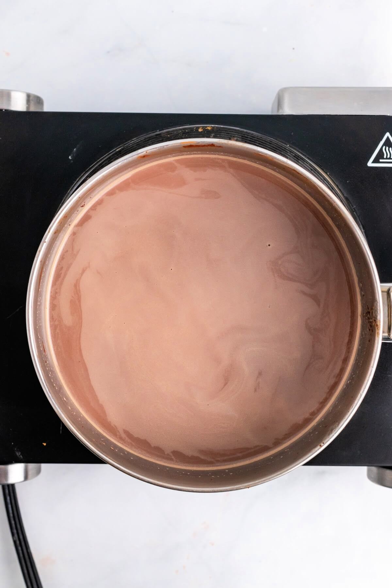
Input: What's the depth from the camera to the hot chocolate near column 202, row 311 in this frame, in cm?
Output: 36 cm
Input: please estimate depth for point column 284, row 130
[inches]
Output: 14 in
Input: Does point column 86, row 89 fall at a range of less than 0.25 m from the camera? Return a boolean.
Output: False
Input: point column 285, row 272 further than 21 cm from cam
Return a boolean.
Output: True
